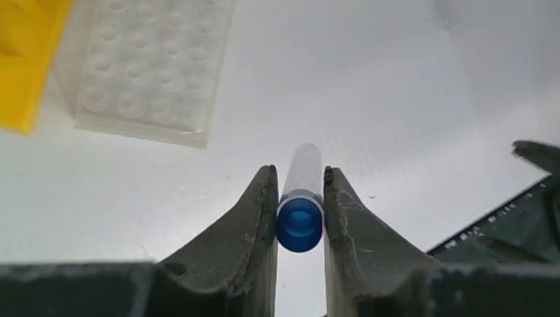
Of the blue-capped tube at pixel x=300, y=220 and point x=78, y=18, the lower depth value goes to the blue-capped tube at pixel x=300, y=220.
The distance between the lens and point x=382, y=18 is 14.2 in.
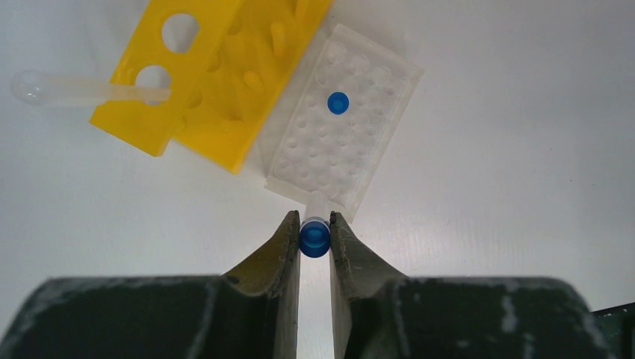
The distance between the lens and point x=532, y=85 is 11.4 in.
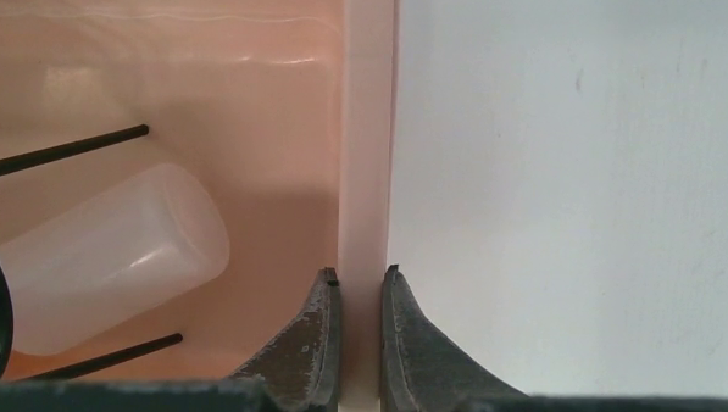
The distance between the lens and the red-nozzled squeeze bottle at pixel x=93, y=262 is 9.0 in.
